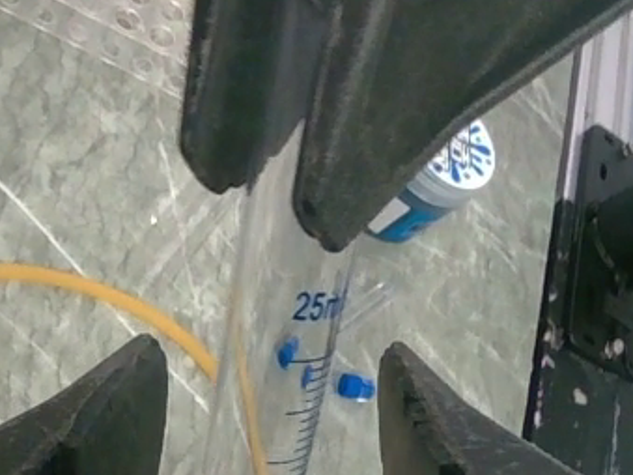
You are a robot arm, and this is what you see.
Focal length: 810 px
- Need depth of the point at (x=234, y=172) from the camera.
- About 5.2 in
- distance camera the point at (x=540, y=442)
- About 19.0 in
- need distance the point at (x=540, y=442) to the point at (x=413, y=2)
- About 16.7 in
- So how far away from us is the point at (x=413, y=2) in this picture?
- About 4.2 in
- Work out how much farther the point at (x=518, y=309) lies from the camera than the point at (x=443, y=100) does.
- About 15.8 in
